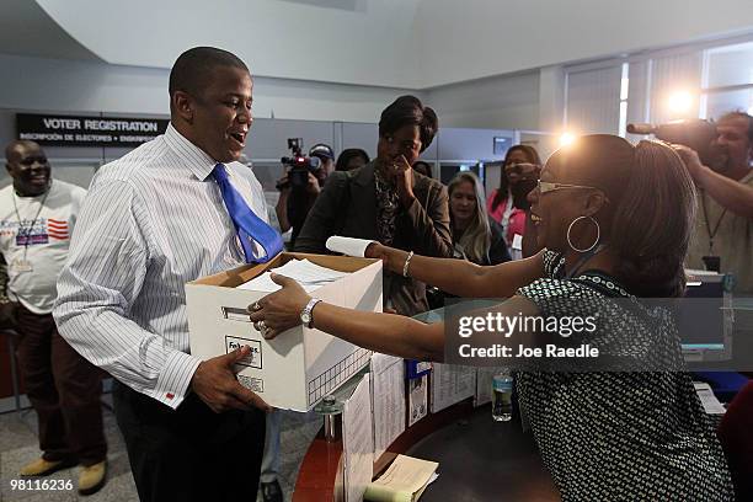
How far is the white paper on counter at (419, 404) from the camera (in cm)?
143.8
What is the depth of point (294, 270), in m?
1.158
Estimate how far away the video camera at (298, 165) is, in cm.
309.2
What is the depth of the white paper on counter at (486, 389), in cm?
159.7
